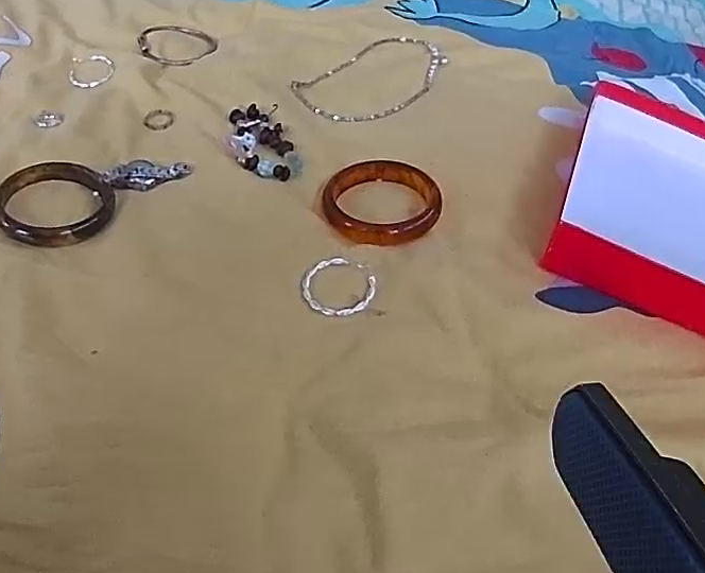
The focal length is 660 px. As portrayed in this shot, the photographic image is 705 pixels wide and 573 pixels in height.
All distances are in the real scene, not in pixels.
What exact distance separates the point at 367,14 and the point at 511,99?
0.183 meters

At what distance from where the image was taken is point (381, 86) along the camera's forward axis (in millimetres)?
516

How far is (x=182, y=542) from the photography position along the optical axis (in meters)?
0.246

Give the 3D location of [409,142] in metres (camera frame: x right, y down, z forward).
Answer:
(0.042, -0.103, 0.463)

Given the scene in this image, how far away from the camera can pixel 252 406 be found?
0.975ft

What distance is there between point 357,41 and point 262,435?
0.398 meters

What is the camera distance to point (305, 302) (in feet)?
1.139

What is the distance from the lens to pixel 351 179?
1.396ft

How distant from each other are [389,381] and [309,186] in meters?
0.153

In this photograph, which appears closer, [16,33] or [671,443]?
[671,443]

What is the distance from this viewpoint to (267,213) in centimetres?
39.1

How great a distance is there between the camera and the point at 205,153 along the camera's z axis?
1.388 ft

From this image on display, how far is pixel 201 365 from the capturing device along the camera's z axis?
308 millimetres

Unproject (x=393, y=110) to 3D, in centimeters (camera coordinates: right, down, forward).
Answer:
(3.3, -13.4, 49.2)

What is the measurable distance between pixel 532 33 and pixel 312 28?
23.3cm

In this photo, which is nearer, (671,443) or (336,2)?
(671,443)

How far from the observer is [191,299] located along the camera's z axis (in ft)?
1.101

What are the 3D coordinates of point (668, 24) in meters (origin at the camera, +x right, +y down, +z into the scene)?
(0.405, -0.308, 0.704)

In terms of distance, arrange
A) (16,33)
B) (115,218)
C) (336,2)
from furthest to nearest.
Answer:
(336,2) → (16,33) → (115,218)

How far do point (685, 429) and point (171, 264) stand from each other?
0.295 meters

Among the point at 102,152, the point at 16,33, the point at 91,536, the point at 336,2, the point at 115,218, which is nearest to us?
the point at 91,536

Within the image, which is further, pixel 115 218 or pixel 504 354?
pixel 115 218

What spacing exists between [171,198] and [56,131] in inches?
4.48
